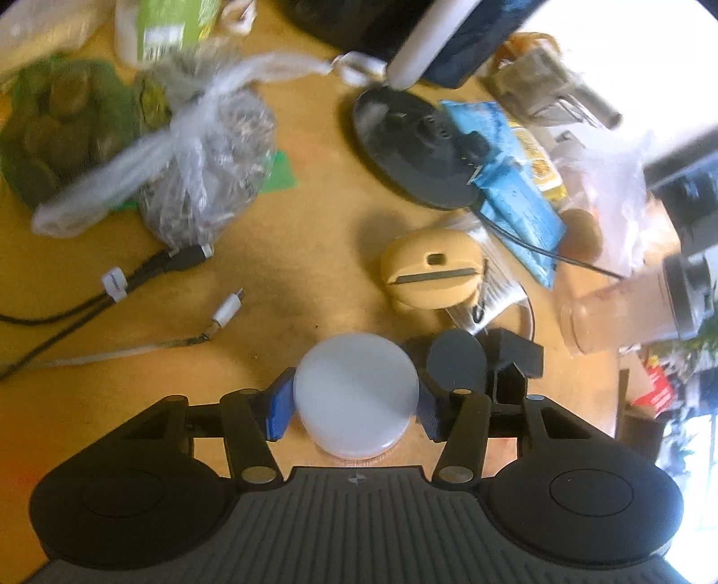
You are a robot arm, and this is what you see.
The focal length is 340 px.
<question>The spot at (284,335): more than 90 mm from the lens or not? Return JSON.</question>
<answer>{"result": true}</answer>
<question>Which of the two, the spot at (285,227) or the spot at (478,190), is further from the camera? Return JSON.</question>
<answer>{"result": "spot at (478,190)"}</answer>
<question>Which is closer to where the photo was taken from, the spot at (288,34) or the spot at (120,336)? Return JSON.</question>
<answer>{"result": "spot at (120,336)"}</answer>
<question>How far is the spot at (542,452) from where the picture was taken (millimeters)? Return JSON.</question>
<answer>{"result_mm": 68}</answer>
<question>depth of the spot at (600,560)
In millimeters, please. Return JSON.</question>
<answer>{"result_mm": 33}</answer>
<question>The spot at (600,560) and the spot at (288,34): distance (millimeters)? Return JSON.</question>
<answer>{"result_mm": 380}</answer>
